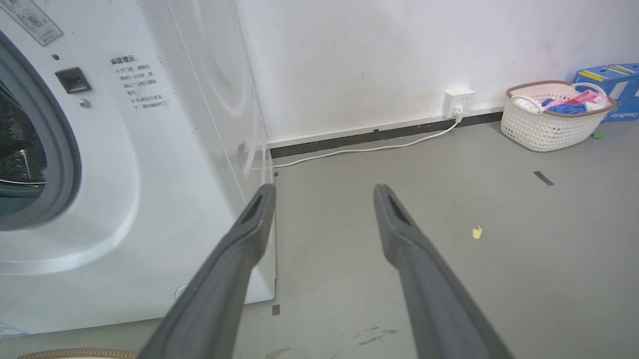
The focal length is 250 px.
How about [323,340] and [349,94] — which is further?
[349,94]

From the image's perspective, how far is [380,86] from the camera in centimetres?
80.6

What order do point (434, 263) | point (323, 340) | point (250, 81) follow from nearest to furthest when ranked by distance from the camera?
point (434, 263) < point (323, 340) < point (250, 81)

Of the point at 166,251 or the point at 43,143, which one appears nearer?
the point at 43,143

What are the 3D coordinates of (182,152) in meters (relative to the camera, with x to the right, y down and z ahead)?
(-0.141, -0.026, 0.254)

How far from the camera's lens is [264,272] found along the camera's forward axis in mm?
442

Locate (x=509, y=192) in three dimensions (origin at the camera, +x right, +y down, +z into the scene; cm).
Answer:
(54.3, 4.2, 68.0)

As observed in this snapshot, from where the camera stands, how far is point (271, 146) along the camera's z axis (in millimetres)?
892

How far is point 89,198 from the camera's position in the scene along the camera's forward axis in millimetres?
299

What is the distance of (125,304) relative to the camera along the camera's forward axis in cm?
43.0

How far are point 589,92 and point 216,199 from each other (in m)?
1.151

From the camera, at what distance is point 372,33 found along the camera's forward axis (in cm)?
70.5

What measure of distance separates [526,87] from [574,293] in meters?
0.716

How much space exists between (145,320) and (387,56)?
0.920 metres

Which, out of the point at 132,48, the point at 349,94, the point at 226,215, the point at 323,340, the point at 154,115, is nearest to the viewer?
the point at 132,48

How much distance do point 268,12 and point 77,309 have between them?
783mm

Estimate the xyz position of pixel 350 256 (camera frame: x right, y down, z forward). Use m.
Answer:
(0.078, 0.190, 0.586)

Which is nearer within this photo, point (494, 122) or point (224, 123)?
point (224, 123)

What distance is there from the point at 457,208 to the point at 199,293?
28.65 inches

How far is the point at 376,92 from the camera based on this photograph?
815 mm

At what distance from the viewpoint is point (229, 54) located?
0.450m

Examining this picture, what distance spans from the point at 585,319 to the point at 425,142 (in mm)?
631

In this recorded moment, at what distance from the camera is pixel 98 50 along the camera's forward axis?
187mm
